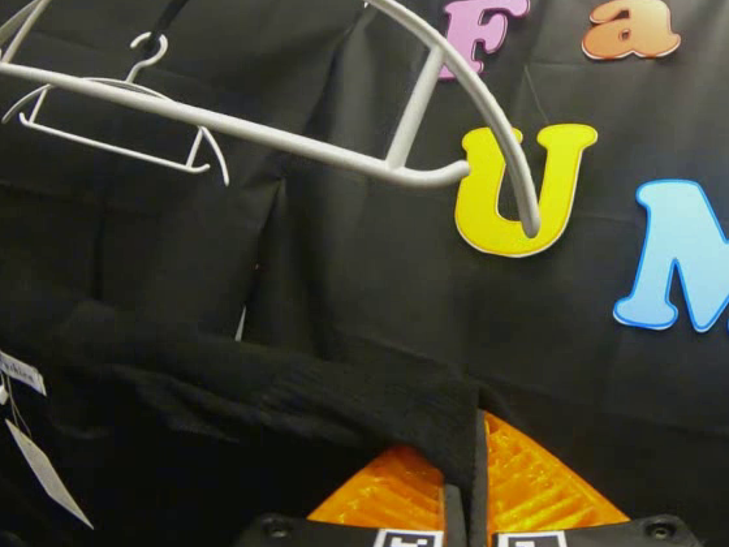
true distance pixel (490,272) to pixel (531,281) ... 88 mm
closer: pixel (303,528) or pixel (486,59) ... Pixel (303,528)
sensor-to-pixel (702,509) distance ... 394 mm
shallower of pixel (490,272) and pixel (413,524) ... Pixel (413,524)
